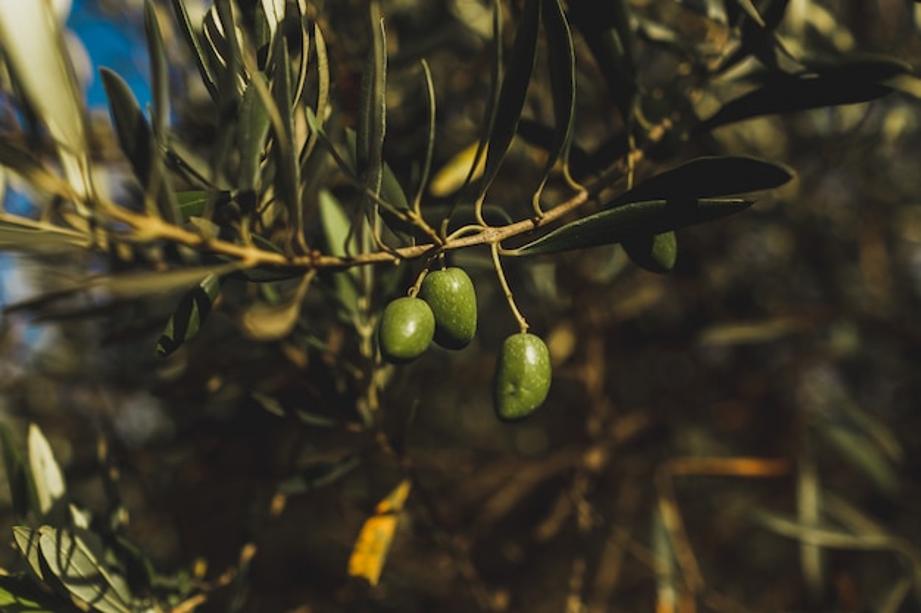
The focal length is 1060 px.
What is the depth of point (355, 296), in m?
0.342
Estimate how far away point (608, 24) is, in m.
0.301
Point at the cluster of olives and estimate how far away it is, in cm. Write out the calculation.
Location: (456, 331)
Endpoints: (396, 299), (549, 390)
Apparent span = √((549 − 396)² + (390 − 299)²) = 178 px
Real span ≈ 4.3 cm
Distance = focal length × real span / apparent span = 1060 × 4.3 / 178 = 25.6 cm
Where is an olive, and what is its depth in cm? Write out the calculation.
Location: (521, 377)
Endpoints: (511, 421), (530, 334)
Apparent span = √((530 − 511)² + (421 − 334)²) = 89 px
Real span ≈ 2.1 cm
Distance = focal length × real span / apparent span = 1060 × 2.1 / 89 = 25.0 cm
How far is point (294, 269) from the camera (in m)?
0.268
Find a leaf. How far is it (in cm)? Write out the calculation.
Location: (631, 224)
Endpoints: (508, 253), (752, 200)
Apparent span = √((752 − 508)² + (253 − 200)²) = 250 px
Real span ≈ 6.0 cm
Distance = focal length × real span / apparent span = 1060 × 6.0 / 250 = 25.4 cm
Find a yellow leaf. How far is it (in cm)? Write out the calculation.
Location: (377, 535)
Endpoints: (359, 575), (403, 479)
Apparent span = √((403 − 359)² + (575 − 479)²) = 106 px
Real span ≈ 3.5 cm
Distance = focal length × real span / apparent span = 1060 × 3.5 / 106 = 35.0 cm
